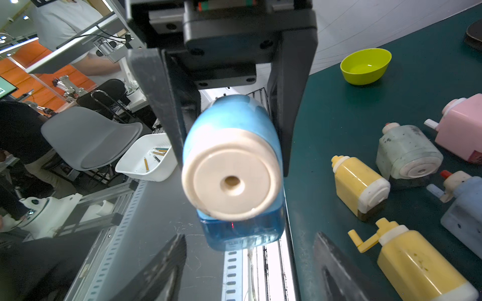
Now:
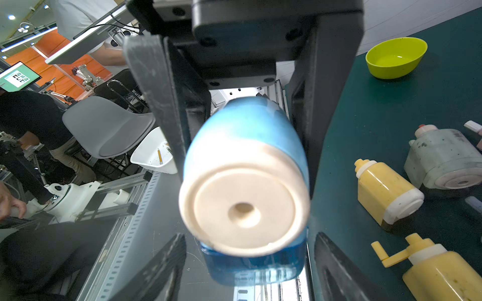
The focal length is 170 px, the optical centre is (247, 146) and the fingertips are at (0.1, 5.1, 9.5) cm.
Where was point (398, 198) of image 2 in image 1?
[368, 187]
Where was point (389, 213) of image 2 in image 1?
[361, 202]
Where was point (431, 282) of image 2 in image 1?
[397, 259]
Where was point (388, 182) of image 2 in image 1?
[359, 173]
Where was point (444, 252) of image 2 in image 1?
[407, 231]
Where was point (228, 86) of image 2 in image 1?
[215, 86]
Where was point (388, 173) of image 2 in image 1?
[359, 166]
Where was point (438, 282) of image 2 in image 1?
[402, 257]
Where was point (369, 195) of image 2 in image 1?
[345, 187]
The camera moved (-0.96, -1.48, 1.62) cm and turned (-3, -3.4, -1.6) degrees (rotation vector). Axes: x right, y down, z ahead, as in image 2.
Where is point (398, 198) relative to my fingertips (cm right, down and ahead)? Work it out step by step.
Same point in image 1: (368, 187)
Lens distortion: small
Corrected for the turn = (368, 187) rotated by (3, 3.4, 1.6) degrees = (381, 183)
Parallax in x = 381 - 398 = -17 px
Pixels from centre = 381 - 247 = 134 px
Depth = (focal length × move right - pixels from centre × move ahead) / parallax = (170 × (-0.96) - 134 × 1.62) / (-17) = (-163.2 - 217.08) / (-17) = -380.28 / (-17) = 22.4 cm
Right of the camera ≈ 20.0 cm
Down from the camera ≈ 6.5 cm
Offset = (right, down, depth) - fingertips = (20.0, 6.5, 22.4) - (0.1, 5.1, 9.5) = (19.9, 1.4, 12.9) cm
Between the fingers? no
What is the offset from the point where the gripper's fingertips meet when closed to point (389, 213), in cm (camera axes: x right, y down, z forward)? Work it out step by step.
Same point in image 1: (361, 202)
Lens distortion: small
Corrected for the turn = (361, 202) rotated by (3, 3.4, 1.6) degrees = (373, 198)
Parallax in x = 373 - 389 = -16 px
Pixels from centre = 373 - 247 = 126 px
Depth = (focal length × move right - pixels from centre × move ahead) / parallax = (170 × (-0.96) - 126 × 1.62) / (-16) = (-163.2 - 204.12) / (-16) = -367.32 / (-16) = 23.0 cm
Right of the camera ≈ 19.3 cm
Down from the camera ≈ 8.5 cm
Offset = (right, down, depth) - fingertips = (19.3, 8.5, 23.0) - (0.1, 5.1, 9.5) = (19.2, 3.4, 13.5) cm
Between the fingers? no
